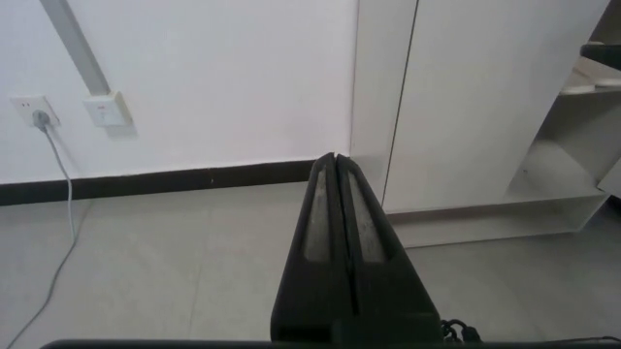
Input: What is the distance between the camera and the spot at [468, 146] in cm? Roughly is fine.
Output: 50
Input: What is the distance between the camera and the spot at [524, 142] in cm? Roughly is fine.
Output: 50
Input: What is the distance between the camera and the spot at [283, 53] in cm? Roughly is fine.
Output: 62
